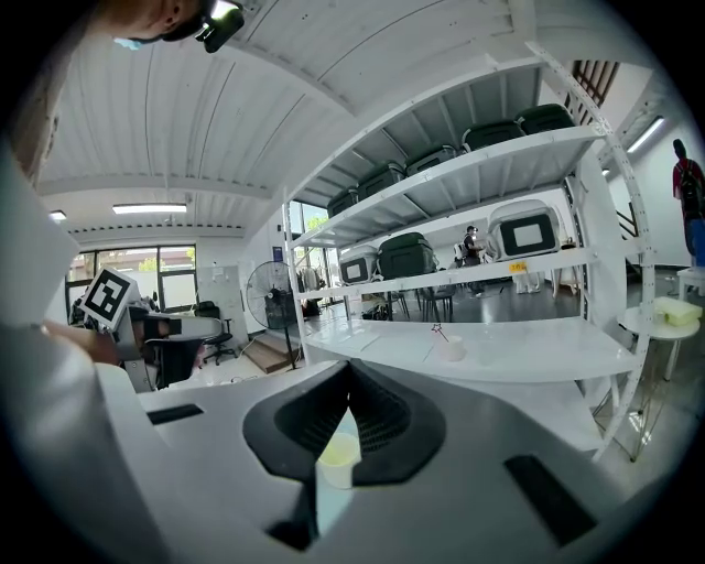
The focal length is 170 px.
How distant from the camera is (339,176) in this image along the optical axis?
1.191 metres

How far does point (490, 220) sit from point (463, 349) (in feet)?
1.967

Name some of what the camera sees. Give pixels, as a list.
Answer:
- star stick (440, 329)

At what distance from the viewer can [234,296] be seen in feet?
11.085

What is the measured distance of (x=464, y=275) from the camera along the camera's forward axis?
1.785 ft

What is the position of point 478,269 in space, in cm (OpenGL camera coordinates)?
(45.3, 3.3, -50.9)

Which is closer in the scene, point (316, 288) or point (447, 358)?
point (447, 358)

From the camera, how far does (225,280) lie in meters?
3.302

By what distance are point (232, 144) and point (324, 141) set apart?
1.198 metres

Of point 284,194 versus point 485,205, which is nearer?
point 485,205

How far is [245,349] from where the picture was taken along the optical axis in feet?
9.079

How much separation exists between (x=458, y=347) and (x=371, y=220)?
93.2 centimetres

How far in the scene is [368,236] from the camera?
1489 millimetres

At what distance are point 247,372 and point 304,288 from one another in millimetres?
2861

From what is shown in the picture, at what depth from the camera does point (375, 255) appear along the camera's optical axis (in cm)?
104.0

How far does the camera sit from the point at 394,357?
77.8cm

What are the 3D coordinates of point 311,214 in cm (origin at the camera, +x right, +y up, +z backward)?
(-159.7, 252.9, -616.7)
